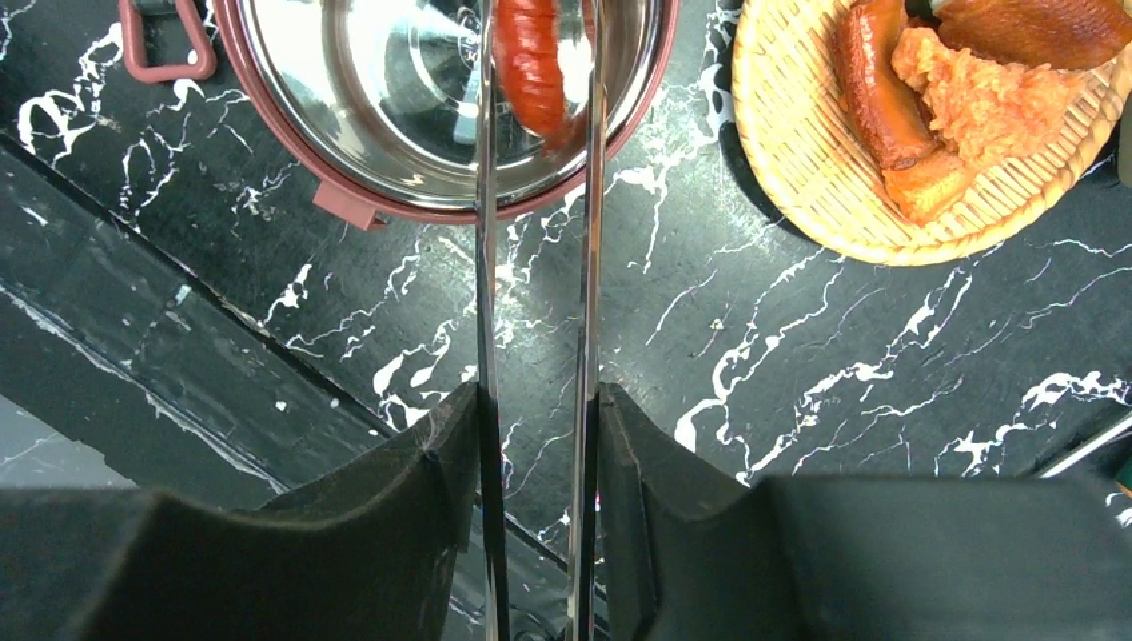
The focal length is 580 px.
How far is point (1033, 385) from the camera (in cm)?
32.0
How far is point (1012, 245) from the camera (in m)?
0.297
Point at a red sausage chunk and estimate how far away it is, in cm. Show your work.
Pixel: (531, 67)
Edge pixels: (498, 76), (561, 71)
Span in the image = √((561 − 498)² + (76 − 71)²) = 63 px
True span ≈ 1.6 cm
Distance from the camera = focal length × true span / span in the image = 580 × 1.6 / 63 = 14.7 cm
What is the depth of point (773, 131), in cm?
26.2
